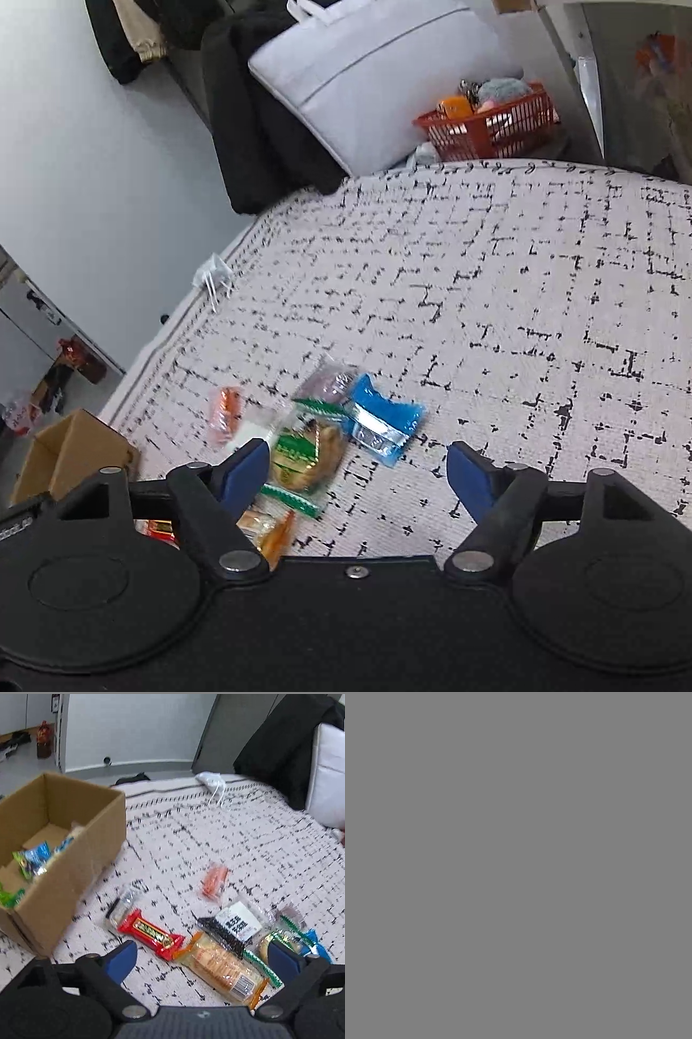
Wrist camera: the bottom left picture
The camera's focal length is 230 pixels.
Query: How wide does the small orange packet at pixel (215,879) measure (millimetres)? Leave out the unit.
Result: 30
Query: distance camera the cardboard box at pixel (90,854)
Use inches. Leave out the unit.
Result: 9.0
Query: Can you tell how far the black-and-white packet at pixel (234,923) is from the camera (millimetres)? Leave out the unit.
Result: 278
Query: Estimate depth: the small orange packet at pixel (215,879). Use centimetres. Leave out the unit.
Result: 32.3
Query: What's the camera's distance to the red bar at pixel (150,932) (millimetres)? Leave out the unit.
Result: 249
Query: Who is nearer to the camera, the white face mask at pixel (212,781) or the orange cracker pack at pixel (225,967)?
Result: orange cracker pack
